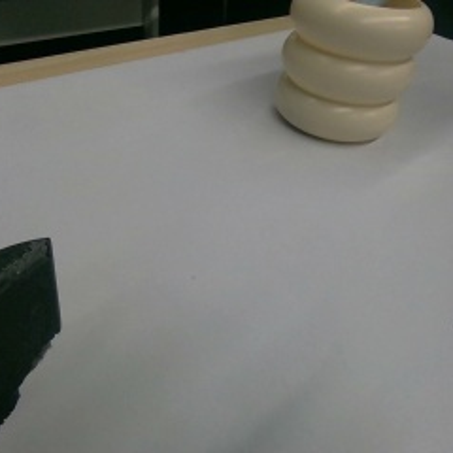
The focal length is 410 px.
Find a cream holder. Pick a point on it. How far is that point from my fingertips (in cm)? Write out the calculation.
Where the fingertips would meet: at (255, 253), depth: about 11.4 cm
Cream holder: at (355, 42), depth: about 27.4 cm
Ahead = object depth - fingertip depth = 27.4 - 11.4 = 16.0 cm
Right of the fingertips: about 8.1 cm
Down from the fingertips: about -13.1 cm
Distance = sqrt(ahead^2 + right^2 + down^2) = sqrt(16.0^2 + 8.1^2 + (-13.1)^2) = 22.2 cm
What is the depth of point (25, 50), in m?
1.682
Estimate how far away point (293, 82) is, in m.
0.320
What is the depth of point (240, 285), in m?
0.210
